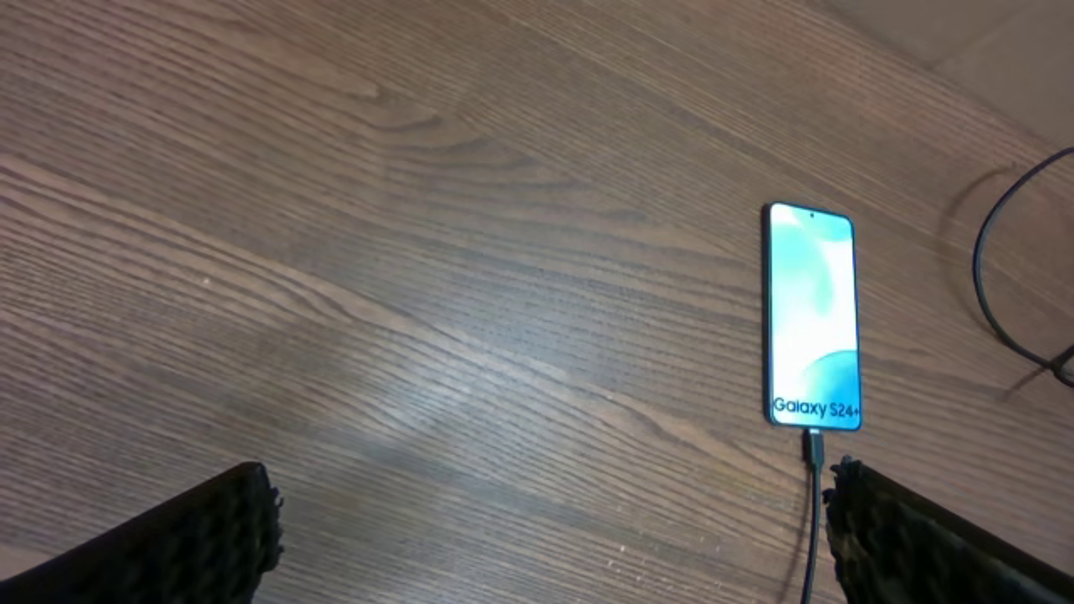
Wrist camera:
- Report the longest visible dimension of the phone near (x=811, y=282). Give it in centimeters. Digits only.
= 15.6
